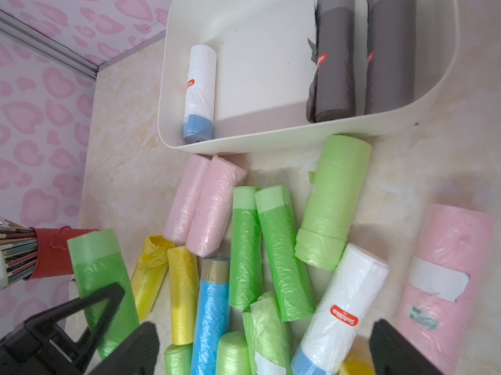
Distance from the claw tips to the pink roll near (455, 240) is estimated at 19cm.
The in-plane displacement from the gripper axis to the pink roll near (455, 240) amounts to 16cm right and 3cm down.
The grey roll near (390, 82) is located 25cm from the end effector's fingertips.
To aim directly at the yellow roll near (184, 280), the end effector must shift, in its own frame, down.
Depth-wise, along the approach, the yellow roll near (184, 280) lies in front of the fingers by 20cm.
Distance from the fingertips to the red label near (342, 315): 18cm.
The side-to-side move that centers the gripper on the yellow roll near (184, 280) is 11cm left.
